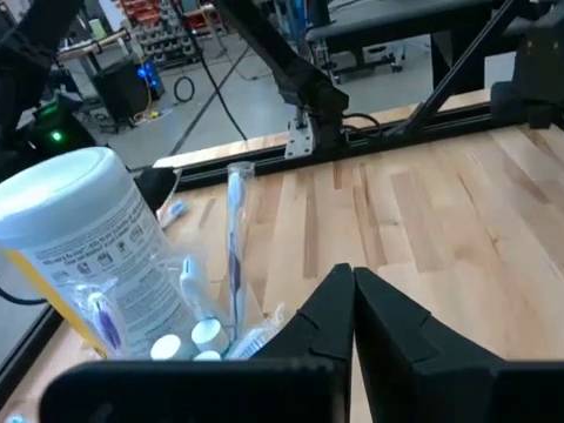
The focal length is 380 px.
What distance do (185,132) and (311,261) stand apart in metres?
3.33

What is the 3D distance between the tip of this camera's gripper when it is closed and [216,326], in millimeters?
205

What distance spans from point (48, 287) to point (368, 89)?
10.377 feet

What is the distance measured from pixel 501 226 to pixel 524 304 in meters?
0.12

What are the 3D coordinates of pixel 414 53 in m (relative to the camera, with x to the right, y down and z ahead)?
(1.282, -1.532, 3.580)

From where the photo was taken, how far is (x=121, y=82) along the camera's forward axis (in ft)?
13.09

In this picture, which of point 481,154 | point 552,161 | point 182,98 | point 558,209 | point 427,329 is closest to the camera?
point 427,329

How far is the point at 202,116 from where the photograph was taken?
12.475ft

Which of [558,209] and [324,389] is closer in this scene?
[324,389]

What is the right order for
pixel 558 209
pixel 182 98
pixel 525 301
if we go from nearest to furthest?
pixel 525 301 < pixel 558 209 < pixel 182 98

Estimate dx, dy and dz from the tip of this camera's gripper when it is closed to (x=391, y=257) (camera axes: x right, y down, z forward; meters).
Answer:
(0.107, 0.033, 0.321)

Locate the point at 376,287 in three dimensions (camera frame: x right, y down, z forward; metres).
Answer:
(0.023, 0.018, 0.089)

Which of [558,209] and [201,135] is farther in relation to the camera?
[201,135]

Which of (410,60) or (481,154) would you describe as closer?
(481,154)

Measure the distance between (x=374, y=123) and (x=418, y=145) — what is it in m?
0.10

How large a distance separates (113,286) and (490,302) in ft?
1.08

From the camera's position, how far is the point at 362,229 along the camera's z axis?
0.49m

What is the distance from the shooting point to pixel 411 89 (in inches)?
113.28

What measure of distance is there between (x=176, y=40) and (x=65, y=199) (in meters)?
5.32

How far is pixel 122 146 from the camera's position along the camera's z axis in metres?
3.71

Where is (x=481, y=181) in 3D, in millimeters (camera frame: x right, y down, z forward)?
(272, -41, 496)

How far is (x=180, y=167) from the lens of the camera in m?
0.77

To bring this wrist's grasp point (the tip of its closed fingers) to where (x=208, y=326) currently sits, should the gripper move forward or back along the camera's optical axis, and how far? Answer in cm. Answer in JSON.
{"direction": "forward", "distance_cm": 18.2}

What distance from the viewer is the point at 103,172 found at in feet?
0.97

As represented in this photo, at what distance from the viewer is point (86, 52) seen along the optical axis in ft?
13.18

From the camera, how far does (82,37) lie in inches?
165.22

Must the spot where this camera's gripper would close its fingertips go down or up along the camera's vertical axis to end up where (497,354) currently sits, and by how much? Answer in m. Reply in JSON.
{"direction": "down", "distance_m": 0.100}
